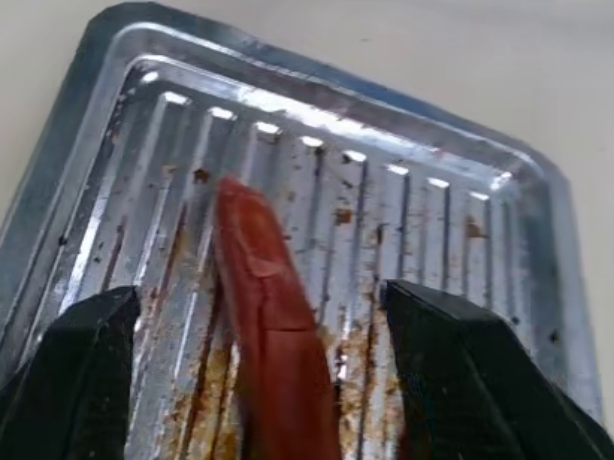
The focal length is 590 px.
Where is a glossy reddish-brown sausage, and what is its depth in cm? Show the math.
Location: (274, 389)
Edge pixels: (244, 403), (333, 387)
Span in pixels = sqrt((333 - 244)^2 + (403 - 387)^2) = 90 px
Actual span: about 1.9 cm
Depth = focal length * actual span / span in pixels = 590 * 1.9 / 90 = 12.5 cm
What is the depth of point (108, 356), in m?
0.09
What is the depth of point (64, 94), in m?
0.14
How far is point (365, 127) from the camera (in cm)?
16.8
